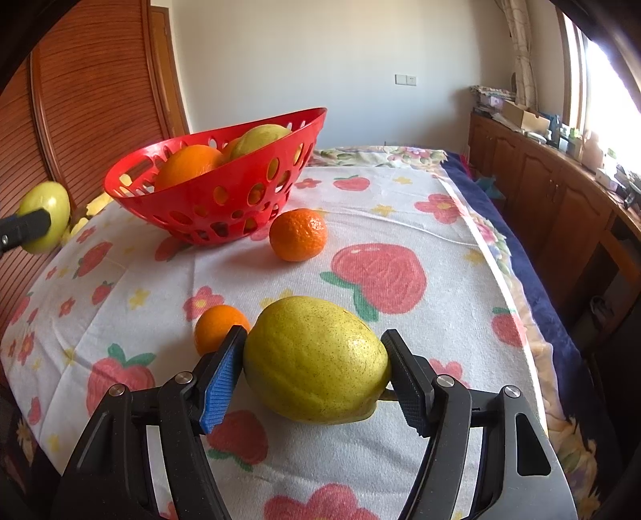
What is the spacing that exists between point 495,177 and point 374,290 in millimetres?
1791

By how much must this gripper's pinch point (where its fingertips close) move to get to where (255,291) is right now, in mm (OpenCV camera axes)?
(-45, -17, 51)

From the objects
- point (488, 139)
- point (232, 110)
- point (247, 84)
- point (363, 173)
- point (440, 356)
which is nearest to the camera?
point (440, 356)

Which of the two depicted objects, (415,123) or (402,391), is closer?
(402,391)

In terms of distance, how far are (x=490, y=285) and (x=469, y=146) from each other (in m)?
2.150

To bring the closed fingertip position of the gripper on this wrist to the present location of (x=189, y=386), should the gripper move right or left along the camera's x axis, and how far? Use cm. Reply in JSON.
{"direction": "left", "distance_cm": 4.3}

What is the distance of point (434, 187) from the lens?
0.286 meters

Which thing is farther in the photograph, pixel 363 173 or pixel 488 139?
pixel 488 139

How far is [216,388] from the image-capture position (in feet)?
0.241

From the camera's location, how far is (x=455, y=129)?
5.240 feet

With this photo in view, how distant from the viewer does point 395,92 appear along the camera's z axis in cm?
150.3

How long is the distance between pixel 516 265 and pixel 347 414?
0.703 metres

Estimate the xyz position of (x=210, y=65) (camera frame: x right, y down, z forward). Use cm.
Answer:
(-88.6, -170.9, 144.0)

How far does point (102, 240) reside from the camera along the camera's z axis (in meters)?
0.285

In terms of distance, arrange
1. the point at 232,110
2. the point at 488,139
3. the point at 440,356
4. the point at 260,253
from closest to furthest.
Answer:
the point at 440,356 < the point at 260,253 < the point at 488,139 < the point at 232,110

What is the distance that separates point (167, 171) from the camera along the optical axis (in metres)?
0.174

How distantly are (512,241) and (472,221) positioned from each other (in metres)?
0.603

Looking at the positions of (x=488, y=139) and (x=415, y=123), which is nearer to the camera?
(x=488, y=139)

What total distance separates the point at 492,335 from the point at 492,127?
1.867m

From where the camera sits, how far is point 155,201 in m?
0.144

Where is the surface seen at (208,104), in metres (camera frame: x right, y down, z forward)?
(-0.942, -1.441, 1.708)

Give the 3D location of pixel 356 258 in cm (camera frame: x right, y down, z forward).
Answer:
(3.4, -0.6, 19.9)

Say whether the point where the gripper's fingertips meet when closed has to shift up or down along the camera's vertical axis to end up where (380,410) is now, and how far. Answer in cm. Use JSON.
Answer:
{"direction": "down", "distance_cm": 3.9}

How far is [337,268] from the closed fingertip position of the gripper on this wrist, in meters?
0.073

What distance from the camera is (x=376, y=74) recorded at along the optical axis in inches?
56.23

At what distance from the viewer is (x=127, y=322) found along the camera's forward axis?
0.163m

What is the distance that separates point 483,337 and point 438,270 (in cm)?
6.7
